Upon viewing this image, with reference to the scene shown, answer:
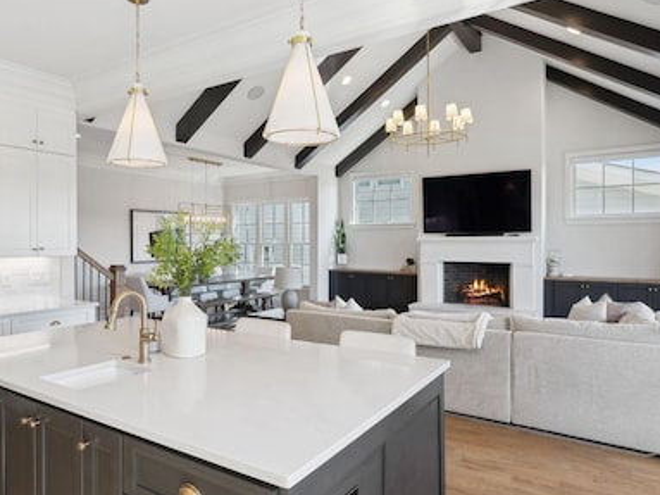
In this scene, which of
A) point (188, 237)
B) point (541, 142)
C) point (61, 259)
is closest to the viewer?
point (188, 237)

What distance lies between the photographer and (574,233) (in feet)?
25.0

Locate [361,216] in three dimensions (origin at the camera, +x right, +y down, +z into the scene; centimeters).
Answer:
(53, -56, 939)

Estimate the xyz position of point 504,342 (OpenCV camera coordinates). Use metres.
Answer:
(1.27, 0.71, 3.84)

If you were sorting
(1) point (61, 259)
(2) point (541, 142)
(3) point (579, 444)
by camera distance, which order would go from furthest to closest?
1. (2) point (541, 142)
2. (1) point (61, 259)
3. (3) point (579, 444)

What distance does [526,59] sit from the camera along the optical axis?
7515mm

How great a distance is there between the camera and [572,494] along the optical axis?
2.88 metres

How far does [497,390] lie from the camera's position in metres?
3.87

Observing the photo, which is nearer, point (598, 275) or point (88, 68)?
point (88, 68)

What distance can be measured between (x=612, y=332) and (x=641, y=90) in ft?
11.4

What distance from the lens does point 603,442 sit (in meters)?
3.54

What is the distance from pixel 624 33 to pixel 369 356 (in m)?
3.94

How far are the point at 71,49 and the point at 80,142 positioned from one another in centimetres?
386

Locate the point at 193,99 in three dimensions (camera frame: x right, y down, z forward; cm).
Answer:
(-168, -180, 608)

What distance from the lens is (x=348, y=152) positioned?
922 centimetres

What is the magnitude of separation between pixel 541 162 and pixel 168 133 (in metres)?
5.12

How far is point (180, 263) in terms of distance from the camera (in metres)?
2.18

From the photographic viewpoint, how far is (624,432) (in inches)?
137

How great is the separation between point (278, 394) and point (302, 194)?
316 inches

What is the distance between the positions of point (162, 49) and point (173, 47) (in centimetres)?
10

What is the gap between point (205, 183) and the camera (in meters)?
10.4

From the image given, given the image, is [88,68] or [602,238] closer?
[88,68]
